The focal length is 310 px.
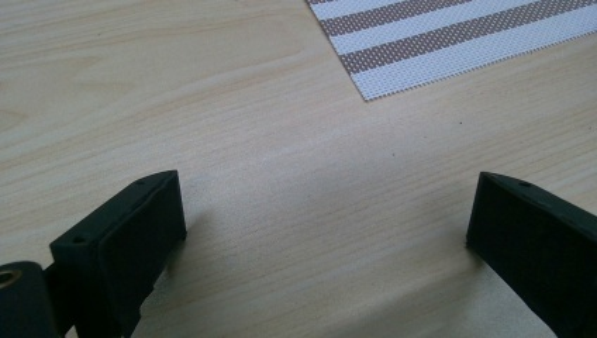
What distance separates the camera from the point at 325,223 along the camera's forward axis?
0.099m

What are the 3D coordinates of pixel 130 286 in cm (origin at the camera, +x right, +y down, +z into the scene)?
(-3.5, 2.5, 6.3)

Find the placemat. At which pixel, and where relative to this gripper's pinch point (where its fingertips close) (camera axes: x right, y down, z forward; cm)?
(435,42), offset (5.1, -6.3, 2.1)

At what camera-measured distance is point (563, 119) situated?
4.58 inches

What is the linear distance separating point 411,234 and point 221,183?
6.5 cm

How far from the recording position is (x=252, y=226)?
99mm

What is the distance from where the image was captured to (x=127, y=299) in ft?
0.206

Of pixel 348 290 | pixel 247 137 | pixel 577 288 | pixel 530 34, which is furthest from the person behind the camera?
pixel 530 34

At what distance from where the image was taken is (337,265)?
93 millimetres

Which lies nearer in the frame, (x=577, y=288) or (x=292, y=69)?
(x=577, y=288)

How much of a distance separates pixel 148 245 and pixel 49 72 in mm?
110

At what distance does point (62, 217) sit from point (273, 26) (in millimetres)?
113

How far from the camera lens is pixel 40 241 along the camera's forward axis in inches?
3.83

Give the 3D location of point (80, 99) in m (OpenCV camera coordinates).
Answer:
(-0.088, -0.028, 0.123)

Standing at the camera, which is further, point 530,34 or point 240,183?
point 530,34

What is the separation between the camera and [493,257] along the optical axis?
0.079m

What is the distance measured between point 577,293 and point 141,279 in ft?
0.291

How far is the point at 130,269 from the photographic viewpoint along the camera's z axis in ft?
0.209
